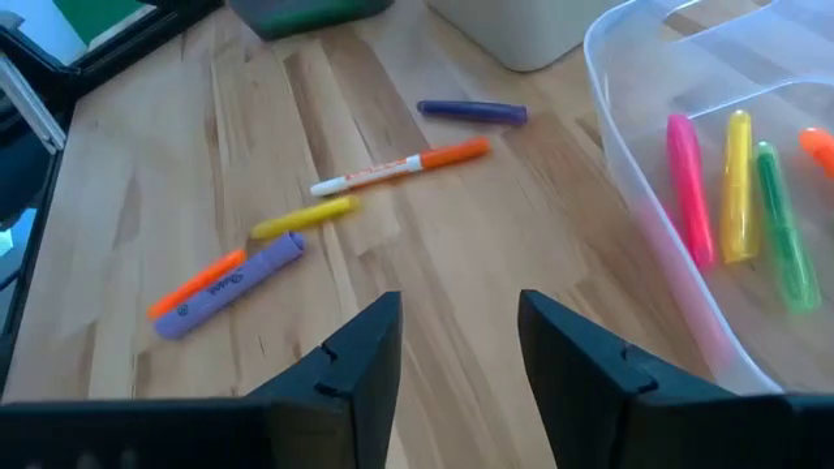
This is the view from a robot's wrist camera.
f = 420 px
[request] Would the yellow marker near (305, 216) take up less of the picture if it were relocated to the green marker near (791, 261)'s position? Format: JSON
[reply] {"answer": "no"}
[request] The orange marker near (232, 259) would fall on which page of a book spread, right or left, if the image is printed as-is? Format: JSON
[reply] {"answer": "left"}
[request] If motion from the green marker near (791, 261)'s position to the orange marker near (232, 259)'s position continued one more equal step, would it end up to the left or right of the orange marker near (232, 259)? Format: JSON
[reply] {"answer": "left"}
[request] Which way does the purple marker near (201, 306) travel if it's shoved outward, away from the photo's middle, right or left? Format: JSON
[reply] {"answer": "left"}
